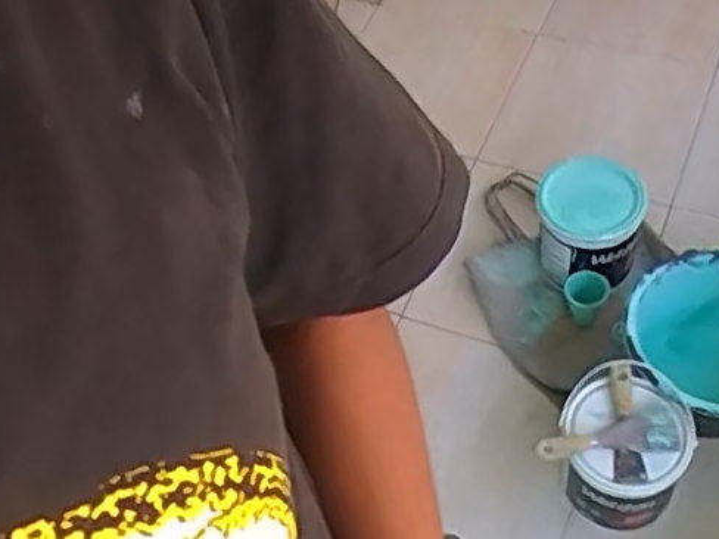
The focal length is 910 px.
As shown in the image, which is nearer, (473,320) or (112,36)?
(112,36)

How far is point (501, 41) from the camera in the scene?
2141 mm

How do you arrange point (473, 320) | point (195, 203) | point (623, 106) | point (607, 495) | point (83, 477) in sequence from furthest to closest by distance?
point (623, 106), point (473, 320), point (607, 495), point (195, 203), point (83, 477)

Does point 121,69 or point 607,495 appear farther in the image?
point 607,495

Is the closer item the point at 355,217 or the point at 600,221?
the point at 355,217

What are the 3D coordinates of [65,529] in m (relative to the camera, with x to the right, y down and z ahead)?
(-0.069, 0.061, 0.216)

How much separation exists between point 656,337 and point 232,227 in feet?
4.374

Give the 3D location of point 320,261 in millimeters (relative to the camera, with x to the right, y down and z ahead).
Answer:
(-16, -3, 363)

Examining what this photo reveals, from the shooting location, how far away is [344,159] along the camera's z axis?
340mm

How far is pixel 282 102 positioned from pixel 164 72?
88mm

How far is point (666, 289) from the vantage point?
1.441m

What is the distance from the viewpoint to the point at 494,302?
5.362 ft

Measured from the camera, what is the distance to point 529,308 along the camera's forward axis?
1.629 meters

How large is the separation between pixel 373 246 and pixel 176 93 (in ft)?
0.463

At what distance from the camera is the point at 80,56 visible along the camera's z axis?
220mm

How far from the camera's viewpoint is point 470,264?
1666 millimetres

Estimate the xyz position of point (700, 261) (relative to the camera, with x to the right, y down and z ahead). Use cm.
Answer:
(53.9, -1.3, 141.3)

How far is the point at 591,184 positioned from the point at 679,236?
1.162ft

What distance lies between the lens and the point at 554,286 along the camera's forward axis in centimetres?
162.7

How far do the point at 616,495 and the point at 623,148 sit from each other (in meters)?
0.877

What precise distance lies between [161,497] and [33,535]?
1.24 inches

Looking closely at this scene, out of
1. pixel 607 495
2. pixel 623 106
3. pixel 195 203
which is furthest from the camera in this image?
pixel 623 106

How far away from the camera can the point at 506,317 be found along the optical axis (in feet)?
5.318
